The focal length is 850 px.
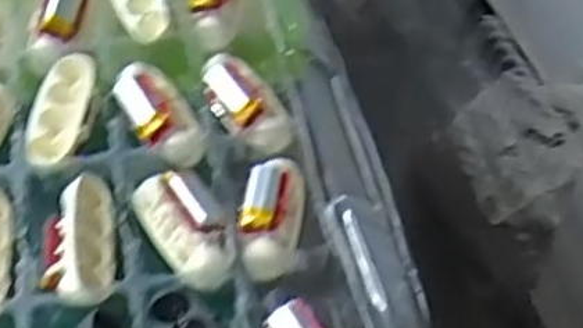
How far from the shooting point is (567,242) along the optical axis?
109.8 cm

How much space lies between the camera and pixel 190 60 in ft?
1.46

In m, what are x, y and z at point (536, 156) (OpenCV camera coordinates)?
(0.355, -0.011, 1.214)

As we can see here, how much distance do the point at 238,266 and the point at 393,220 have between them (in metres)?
0.08

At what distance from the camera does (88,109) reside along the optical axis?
0.42 metres

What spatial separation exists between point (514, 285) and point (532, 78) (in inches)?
13.20

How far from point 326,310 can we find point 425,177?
103.9cm

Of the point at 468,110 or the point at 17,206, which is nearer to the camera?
the point at 17,206

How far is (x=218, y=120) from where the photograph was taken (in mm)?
431

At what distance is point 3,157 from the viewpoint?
15.59 inches

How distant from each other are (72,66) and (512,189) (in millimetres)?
891

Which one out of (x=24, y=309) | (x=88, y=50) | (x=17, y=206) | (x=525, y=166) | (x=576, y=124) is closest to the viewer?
(x=24, y=309)

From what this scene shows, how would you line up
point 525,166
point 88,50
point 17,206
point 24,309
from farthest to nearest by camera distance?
point 525,166, point 88,50, point 17,206, point 24,309

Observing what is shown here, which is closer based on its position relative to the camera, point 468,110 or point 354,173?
point 354,173

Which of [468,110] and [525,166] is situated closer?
[525,166]

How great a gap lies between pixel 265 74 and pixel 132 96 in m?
0.08

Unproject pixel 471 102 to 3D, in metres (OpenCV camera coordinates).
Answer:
(0.298, -0.102, 1.393)

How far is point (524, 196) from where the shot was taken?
3.925 feet

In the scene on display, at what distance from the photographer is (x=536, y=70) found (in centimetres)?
134.5

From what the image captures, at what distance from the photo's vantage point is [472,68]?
1.37m

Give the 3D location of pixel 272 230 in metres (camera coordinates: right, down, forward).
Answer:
(-0.008, 0.029, 0.379)

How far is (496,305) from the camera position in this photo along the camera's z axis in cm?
124.5

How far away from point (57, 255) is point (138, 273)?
0.04 meters
